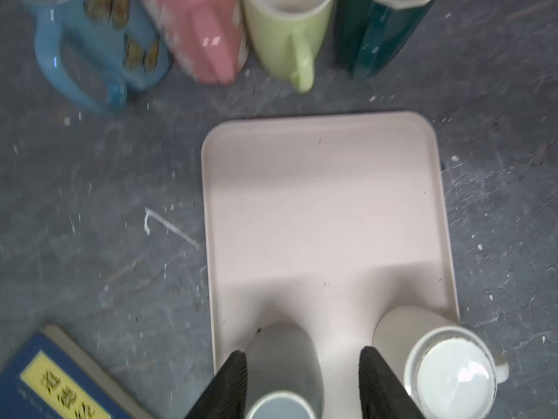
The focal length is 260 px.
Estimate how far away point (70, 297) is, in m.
0.27
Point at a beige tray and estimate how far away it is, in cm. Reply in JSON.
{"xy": [327, 238], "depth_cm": 29.6}
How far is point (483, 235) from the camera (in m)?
0.32
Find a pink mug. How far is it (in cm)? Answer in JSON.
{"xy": [201, 26], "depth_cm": 19.4}
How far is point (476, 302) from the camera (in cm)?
30.7
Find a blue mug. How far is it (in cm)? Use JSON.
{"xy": [109, 31], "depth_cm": 21.6}
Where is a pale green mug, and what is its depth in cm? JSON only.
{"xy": [286, 24], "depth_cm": 21.5}
